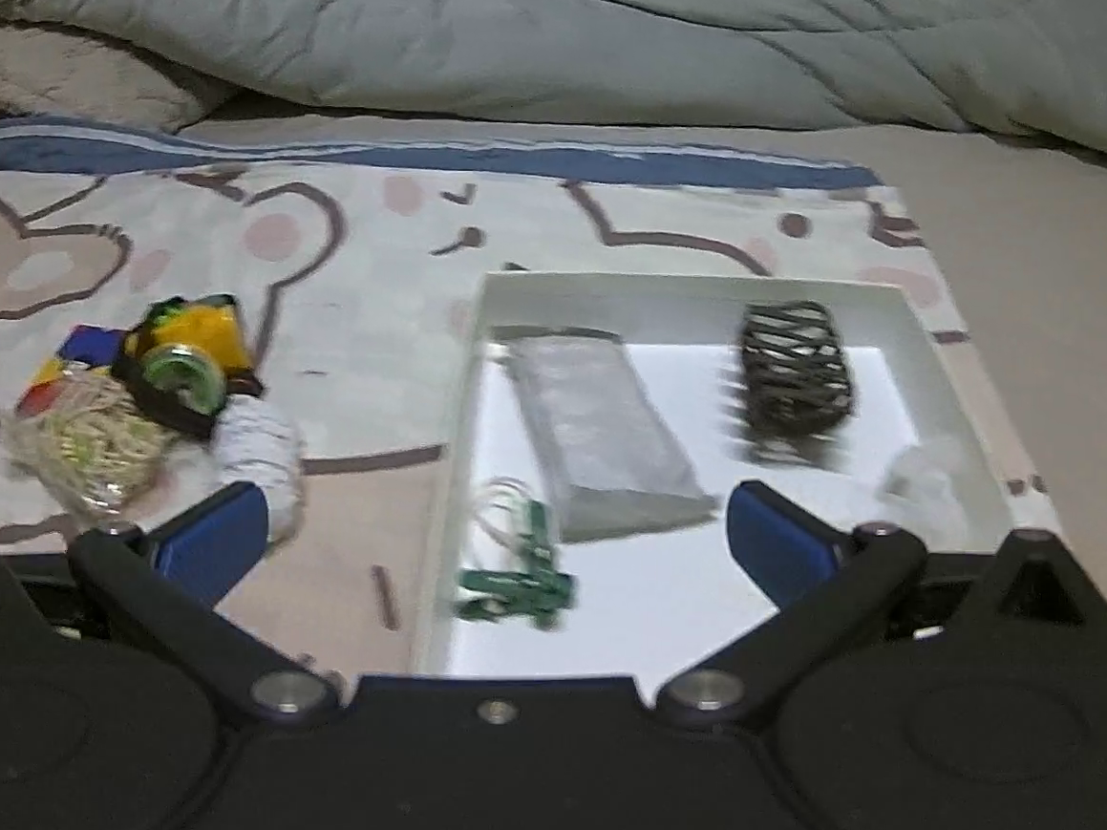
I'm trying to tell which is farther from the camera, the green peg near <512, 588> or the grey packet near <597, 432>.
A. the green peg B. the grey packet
B. the grey packet
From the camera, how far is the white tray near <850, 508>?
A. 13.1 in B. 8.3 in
A. 13.1 in
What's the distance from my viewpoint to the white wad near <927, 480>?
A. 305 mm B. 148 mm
A. 305 mm
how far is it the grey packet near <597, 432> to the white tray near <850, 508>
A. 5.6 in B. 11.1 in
A. 5.6 in
